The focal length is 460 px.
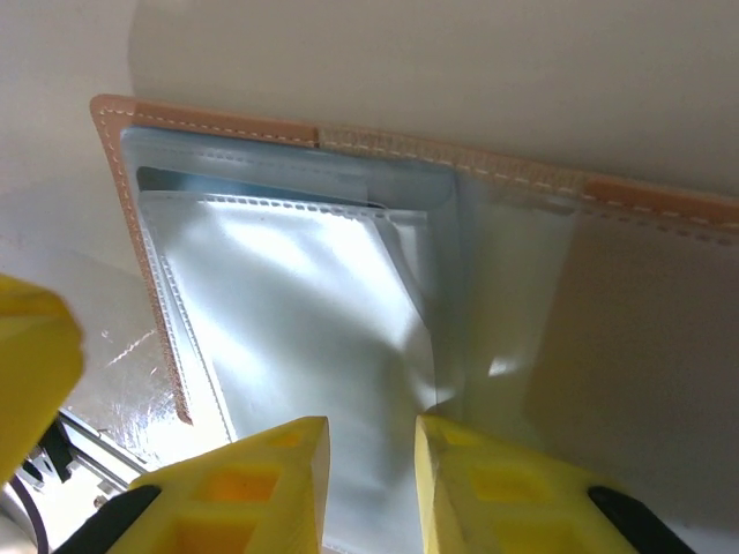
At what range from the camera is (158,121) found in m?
0.094

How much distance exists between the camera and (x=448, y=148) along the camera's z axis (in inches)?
2.71

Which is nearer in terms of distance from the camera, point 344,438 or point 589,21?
point 589,21

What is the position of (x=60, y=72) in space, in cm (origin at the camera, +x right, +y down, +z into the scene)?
(-7.4, -5.0, 10.9)

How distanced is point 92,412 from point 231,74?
0.644ft

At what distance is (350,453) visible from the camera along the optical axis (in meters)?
0.102

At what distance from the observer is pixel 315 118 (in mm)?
79

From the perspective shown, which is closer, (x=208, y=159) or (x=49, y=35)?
(x=208, y=159)

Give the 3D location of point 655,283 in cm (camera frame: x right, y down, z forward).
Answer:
(3.9, 0.1, 6.1)

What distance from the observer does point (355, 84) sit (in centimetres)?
7.2

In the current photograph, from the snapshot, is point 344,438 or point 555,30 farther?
point 344,438

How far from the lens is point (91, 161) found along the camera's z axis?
0.119m

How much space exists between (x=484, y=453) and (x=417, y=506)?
0.039 meters

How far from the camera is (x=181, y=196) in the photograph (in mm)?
88

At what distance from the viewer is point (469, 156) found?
0.068 m

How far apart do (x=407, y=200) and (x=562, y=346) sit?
0.034m

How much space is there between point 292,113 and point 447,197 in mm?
33
